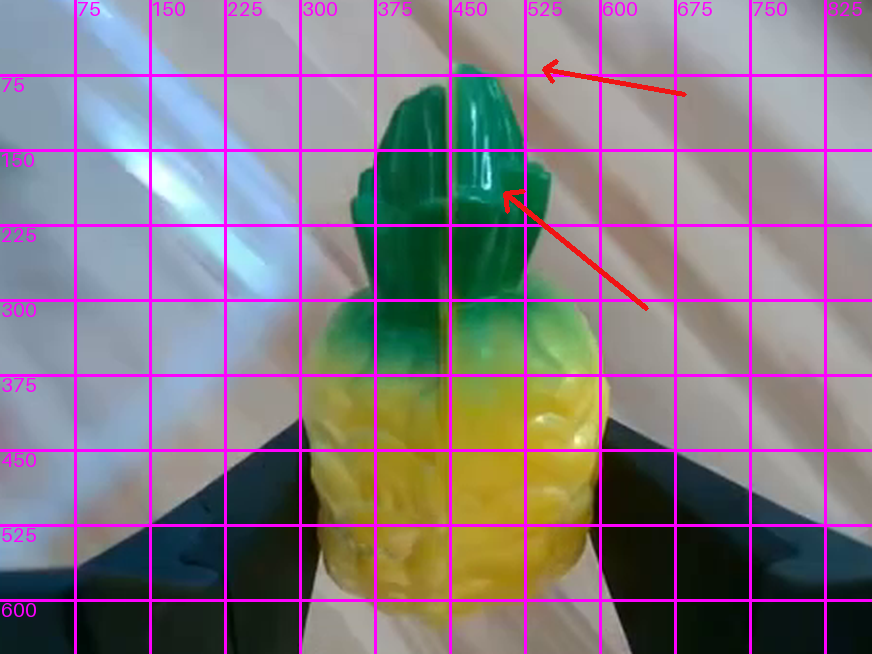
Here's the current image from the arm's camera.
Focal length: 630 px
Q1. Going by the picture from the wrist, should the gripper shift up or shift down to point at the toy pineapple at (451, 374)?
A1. up

